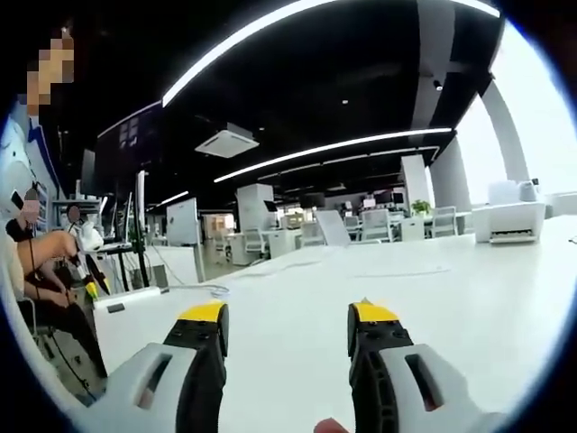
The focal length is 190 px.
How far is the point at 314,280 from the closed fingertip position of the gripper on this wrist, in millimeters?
415

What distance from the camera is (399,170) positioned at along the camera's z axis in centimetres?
466.0

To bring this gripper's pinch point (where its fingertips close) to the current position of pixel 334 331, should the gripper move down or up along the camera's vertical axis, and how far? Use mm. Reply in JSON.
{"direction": "down", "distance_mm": 112}

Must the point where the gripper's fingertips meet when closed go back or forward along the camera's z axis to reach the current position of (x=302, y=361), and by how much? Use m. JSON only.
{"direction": "forward", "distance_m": 0.055}

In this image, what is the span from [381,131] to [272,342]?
430.4 cm

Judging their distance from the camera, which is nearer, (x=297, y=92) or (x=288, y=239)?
(x=297, y=92)

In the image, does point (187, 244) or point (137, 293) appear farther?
point (187, 244)

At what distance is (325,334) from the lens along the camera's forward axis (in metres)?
0.240

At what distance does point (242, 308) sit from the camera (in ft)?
1.171

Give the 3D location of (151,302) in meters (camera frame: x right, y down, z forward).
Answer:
(-0.345, 0.211, 0.357)

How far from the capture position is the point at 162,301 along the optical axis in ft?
1.218

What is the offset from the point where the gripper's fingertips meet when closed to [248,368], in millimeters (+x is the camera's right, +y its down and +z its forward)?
(-58, 121, 43)

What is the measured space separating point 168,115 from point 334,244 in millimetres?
2884

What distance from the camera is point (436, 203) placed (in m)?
4.311

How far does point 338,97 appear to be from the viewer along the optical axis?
2386 millimetres

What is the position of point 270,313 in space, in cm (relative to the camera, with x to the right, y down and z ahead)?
(-3.4, 18.0, 33.1)

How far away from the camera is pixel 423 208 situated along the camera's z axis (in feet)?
9.146

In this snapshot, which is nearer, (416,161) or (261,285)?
(261,285)

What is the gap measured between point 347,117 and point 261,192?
2.889 meters

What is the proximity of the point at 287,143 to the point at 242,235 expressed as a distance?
2.247 m

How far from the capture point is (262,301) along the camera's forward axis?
39.3cm

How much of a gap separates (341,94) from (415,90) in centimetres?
124.9

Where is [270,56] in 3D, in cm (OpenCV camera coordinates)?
(-19.9, -181.5, 152.9)

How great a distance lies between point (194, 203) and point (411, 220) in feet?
10.418

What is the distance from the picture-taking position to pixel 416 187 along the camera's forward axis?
4380 millimetres

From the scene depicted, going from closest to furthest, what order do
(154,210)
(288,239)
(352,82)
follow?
(352,82) → (288,239) → (154,210)

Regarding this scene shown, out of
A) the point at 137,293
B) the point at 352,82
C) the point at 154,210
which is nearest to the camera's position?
the point at 137,293
